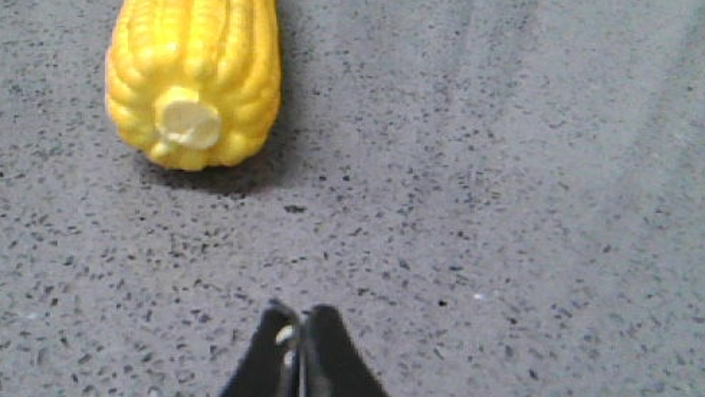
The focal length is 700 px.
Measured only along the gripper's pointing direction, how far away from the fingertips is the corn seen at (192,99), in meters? 0.080
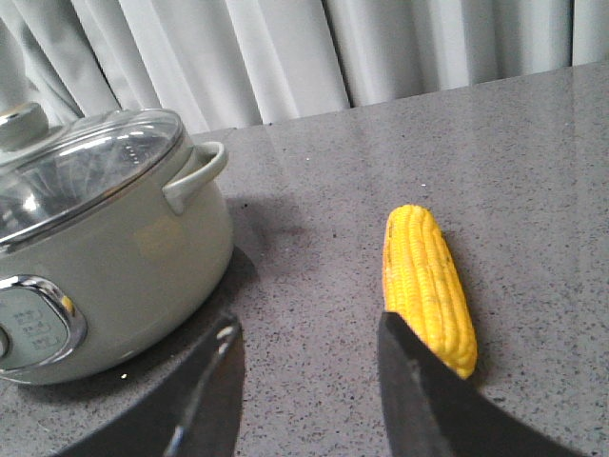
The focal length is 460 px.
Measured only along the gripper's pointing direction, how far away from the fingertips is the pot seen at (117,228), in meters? 0.204
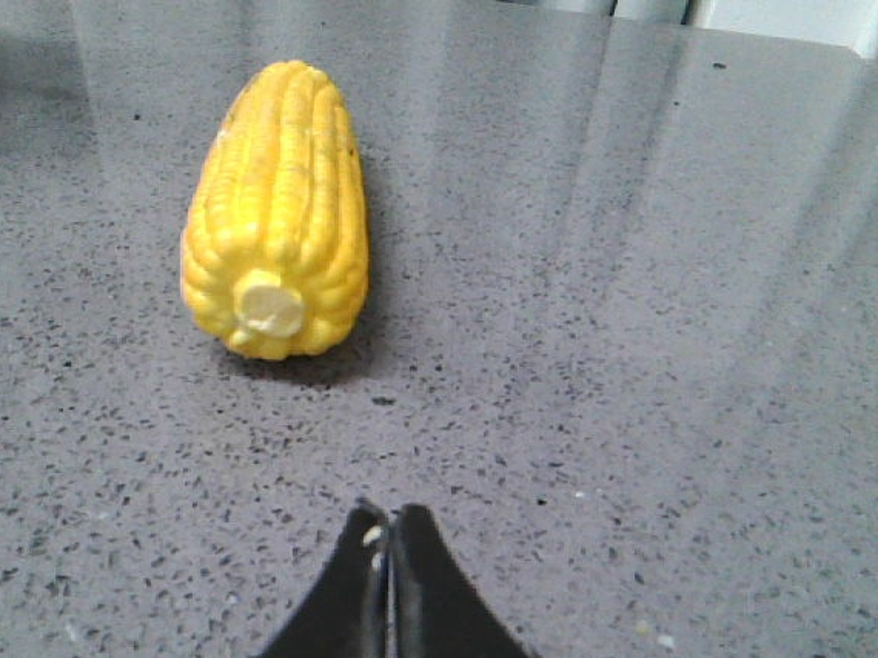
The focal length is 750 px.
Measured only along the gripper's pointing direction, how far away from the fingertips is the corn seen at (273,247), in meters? 0.080
